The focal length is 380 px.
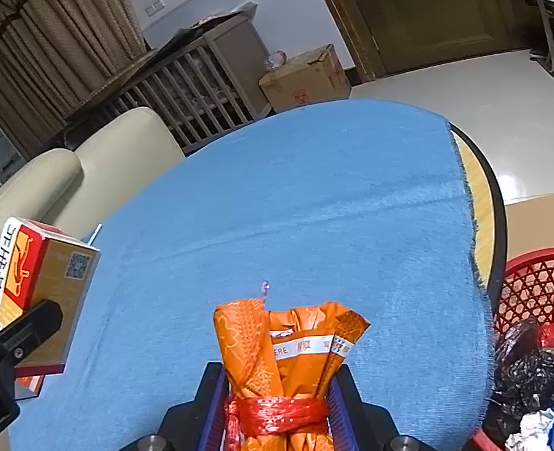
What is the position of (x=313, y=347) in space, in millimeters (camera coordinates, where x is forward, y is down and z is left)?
(111, 37, -11)

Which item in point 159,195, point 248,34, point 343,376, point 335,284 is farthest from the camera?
point 248,34

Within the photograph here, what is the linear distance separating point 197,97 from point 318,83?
770 mm

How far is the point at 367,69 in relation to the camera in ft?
8.368

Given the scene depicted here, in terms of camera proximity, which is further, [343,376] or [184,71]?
[184,71]

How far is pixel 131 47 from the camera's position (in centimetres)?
281.5

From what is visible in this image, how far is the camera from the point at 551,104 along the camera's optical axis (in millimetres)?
1452

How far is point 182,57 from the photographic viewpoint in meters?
2.121

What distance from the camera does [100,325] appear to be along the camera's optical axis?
542 mm

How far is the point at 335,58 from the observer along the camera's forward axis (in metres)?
2.453

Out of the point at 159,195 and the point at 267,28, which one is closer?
the point at 159,195

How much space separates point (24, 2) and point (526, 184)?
4.062 metres

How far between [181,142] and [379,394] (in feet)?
8.338

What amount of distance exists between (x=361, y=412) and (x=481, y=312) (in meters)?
0.232

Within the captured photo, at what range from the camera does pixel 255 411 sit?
0.320 feet

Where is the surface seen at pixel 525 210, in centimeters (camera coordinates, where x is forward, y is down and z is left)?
(52.9, -3.7, -41.0)

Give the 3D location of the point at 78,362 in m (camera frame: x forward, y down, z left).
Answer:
(0.492, 0.200, 0.304)

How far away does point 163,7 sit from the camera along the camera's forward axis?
8.412 feet

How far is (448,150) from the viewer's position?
457 mm

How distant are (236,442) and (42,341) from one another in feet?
0.440

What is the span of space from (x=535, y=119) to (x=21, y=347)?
6.357ft

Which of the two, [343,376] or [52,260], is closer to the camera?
[343,376]

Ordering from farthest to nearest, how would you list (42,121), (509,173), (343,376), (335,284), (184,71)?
(42,121)
(184,71)
(509,173)
(335,284)
(343,376)
